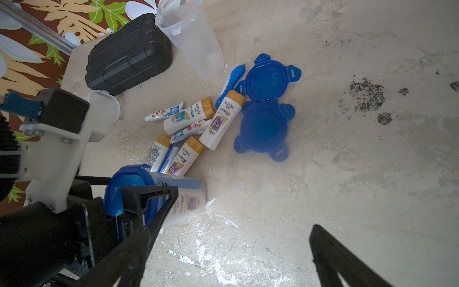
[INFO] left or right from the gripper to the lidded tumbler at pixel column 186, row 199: Left.
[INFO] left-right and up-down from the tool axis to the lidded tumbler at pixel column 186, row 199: Left 6.7 cm, down 9.9 cm.
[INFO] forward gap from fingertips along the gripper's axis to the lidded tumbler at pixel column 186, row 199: 12.7 cm.
